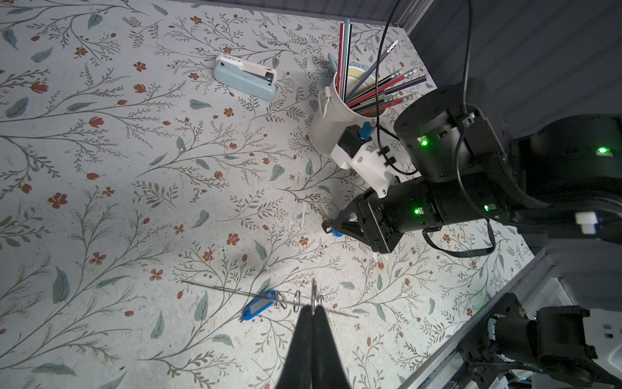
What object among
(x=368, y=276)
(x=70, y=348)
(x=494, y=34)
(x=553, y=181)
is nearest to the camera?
(x=553, y=181)

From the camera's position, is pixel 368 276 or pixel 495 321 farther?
pixel 495 321

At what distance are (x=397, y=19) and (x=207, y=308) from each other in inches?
34.98

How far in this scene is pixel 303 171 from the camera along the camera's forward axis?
38.3cm

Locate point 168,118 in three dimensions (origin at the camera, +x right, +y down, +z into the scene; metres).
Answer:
(-0.215, -0.108, 0.329)

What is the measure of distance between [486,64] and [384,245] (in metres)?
0.620

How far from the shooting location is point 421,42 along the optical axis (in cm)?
70.7

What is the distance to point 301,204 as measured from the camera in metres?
0.361

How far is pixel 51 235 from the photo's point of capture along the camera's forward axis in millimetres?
241

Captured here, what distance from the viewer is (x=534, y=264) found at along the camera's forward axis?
1.721 ft

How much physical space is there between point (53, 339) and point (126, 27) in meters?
0.412

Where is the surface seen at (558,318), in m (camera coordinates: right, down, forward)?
(0.366, 0.171, 0.322)

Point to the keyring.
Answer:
(260,305)

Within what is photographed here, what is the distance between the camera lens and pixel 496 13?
0.535m

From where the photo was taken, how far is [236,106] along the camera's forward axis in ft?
1.240

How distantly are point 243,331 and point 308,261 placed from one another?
4.72 inches

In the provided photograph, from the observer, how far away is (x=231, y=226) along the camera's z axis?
12.23 inches

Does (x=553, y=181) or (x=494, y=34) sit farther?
(x=494, y=34)
